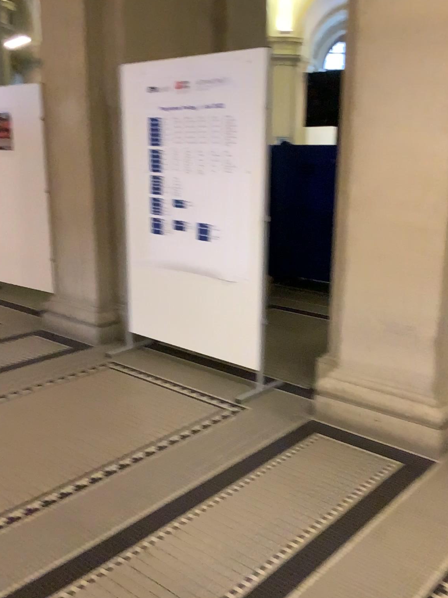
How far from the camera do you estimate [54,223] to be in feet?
16.0

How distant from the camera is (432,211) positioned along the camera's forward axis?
9.29 feet

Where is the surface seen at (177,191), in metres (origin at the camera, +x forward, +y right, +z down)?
(3.99, -0.29, -0.69)

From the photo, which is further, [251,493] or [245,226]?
[245,226]

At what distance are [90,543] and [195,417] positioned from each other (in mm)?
1207

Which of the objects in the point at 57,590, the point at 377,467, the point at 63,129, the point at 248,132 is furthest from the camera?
the point at 63,129

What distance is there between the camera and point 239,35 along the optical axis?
490 centimetres

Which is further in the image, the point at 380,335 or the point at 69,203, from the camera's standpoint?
the point at 69,203

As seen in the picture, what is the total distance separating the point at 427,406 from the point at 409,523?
723 mm

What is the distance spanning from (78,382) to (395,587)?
8.04 feet

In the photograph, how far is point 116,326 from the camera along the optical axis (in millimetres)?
4879

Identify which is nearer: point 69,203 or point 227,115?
point 227,115

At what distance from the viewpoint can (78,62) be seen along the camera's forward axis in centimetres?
443

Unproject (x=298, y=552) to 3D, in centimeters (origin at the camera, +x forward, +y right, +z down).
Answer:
(226, 27, 92)

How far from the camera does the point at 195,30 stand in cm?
464

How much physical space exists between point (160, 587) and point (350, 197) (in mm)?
2016

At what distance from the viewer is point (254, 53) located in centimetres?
340

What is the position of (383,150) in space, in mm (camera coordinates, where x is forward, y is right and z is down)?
(2981, 766, -714)

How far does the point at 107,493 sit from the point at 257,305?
1441mm

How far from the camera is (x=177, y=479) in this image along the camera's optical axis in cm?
277

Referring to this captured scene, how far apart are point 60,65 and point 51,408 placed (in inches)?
99.2

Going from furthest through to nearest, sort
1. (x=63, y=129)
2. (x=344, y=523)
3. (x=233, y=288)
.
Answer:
(x=63, y=129) > (x=233, y=288) > (x=344, y=523)

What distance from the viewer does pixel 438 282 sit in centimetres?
285
